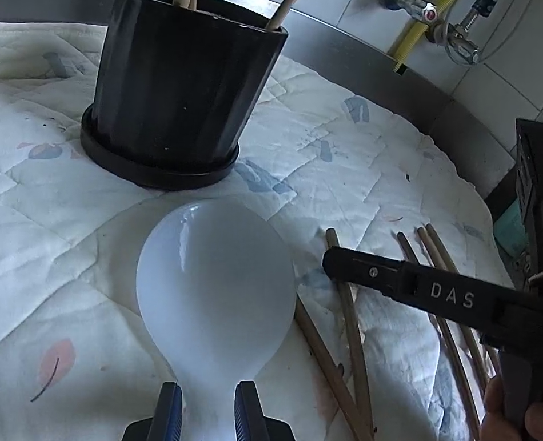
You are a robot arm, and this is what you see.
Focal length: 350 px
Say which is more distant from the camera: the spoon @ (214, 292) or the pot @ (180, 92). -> The pot.
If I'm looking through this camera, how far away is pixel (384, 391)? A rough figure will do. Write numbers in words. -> Seventeen centimetres.
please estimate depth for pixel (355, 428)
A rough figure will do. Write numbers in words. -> Fourteen centimetres.
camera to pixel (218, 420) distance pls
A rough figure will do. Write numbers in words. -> Twelve centimetres.
